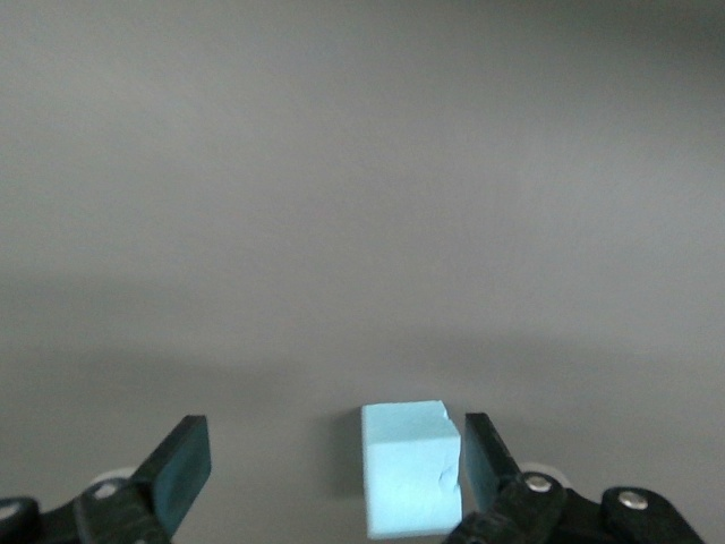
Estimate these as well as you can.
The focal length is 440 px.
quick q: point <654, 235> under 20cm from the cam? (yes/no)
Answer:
No.
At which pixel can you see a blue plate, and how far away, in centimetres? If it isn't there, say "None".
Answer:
None
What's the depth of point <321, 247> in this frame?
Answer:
I'd estimate 31.5cm.
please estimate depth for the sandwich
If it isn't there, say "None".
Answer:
None
